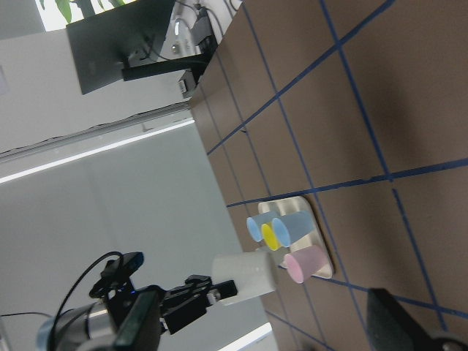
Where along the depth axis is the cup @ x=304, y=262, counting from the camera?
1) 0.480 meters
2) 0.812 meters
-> 2
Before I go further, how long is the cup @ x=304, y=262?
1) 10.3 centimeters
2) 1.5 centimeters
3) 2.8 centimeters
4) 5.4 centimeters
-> 1
